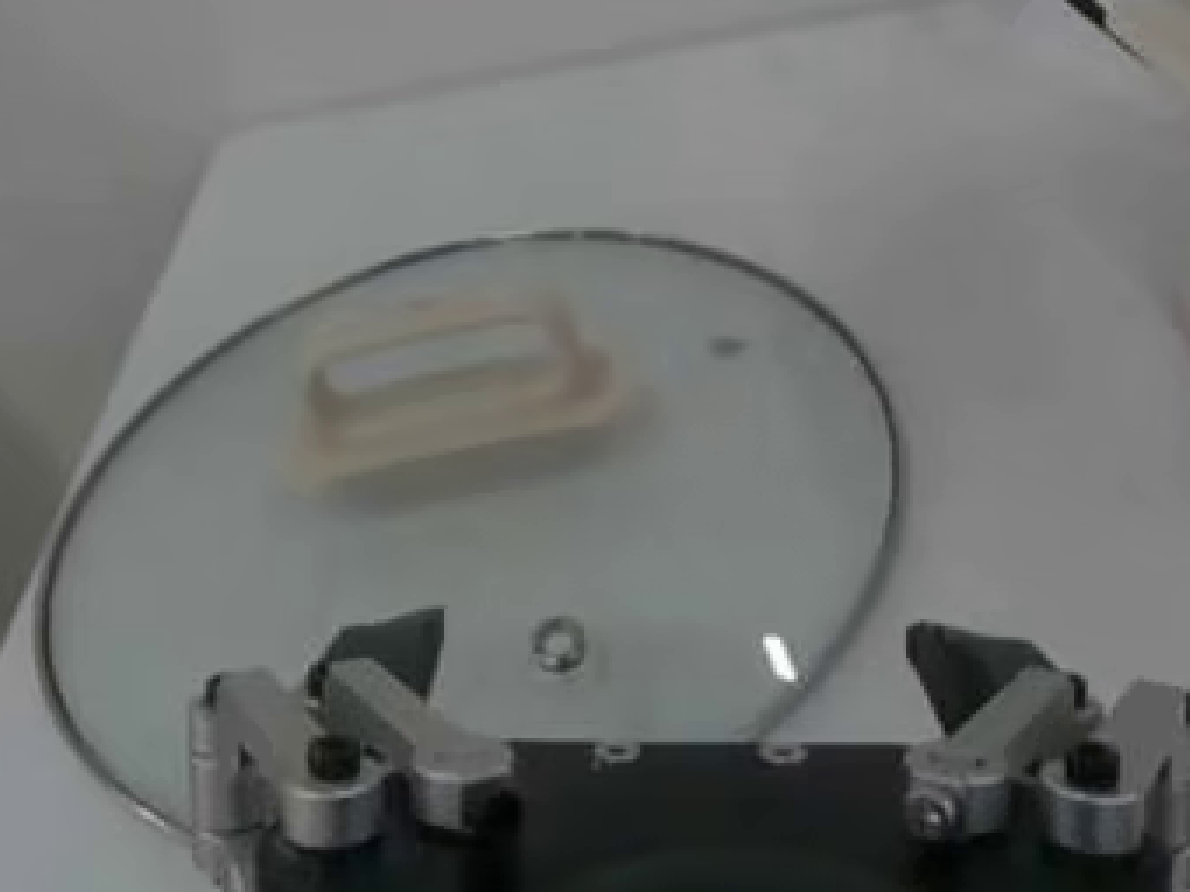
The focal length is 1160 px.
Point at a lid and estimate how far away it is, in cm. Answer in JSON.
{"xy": [554, 435], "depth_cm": 39.2}
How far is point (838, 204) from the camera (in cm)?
49.0
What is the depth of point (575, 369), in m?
0.36
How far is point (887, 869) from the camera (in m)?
0.14
